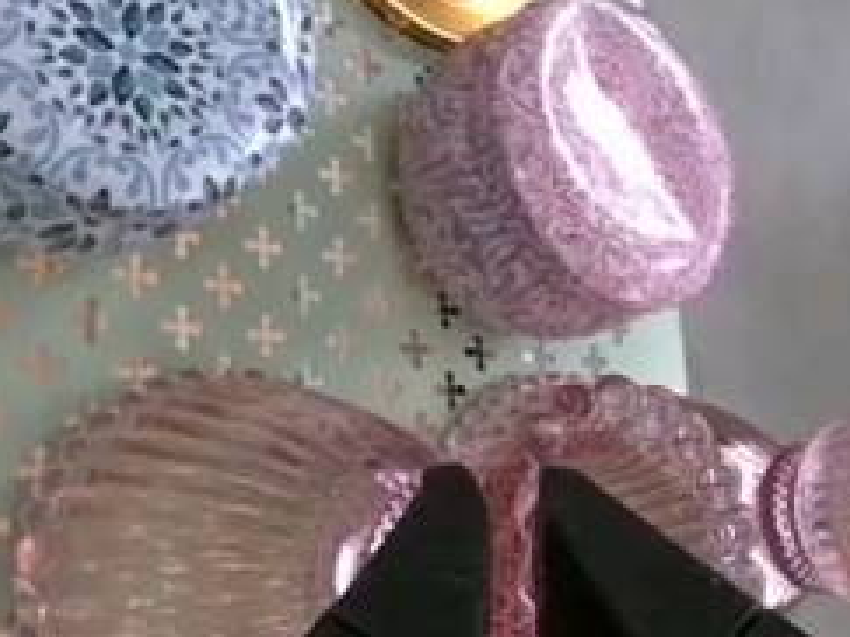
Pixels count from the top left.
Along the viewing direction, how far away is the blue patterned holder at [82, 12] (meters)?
about 0.147 meters

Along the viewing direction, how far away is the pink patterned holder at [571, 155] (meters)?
about 0.195 meters

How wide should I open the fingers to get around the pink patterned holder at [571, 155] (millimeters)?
about 64 millimeters

